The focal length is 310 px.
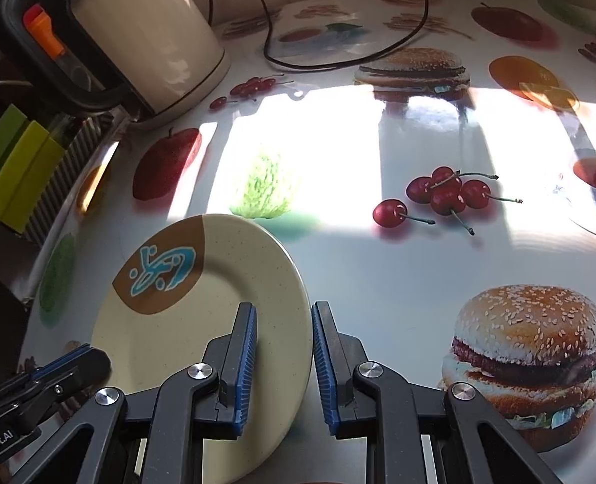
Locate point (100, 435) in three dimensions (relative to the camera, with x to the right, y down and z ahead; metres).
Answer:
(-0.043, 0.044, 0.048)

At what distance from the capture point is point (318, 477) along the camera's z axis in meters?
0.12

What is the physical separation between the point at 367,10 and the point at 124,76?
27.4cm

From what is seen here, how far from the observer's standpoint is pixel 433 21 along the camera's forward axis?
0.749 feet

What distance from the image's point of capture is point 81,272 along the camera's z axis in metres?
0.24

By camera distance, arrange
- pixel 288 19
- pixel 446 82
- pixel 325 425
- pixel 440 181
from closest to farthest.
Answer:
pixel 325 425 → pixel 440 181 → pixel 446 82 → pixel 288 19

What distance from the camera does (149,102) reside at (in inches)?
10.36

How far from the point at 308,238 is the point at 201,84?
0.710ft

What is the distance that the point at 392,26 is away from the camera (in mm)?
242

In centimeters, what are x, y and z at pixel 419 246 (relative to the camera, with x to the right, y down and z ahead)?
(6.2, 0.3, 14.9)

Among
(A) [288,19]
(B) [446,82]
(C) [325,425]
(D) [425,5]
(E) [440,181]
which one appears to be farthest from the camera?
(A) [288,19]

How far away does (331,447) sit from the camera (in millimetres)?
121

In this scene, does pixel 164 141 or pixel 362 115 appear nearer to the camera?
pixel 362 115

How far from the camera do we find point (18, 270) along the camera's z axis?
1.042 feet

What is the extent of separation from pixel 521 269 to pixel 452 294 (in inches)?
1.58

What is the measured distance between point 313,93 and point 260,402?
8.70 inches

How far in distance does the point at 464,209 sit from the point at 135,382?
0.677 feet

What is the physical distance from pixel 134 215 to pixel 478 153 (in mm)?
267

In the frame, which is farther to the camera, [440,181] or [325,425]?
[440,181]

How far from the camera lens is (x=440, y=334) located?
128mm

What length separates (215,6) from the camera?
1.188 ft

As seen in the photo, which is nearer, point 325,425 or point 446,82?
point 325,425

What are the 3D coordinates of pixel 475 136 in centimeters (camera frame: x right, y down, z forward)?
(11.3, -6.5, 16.3)
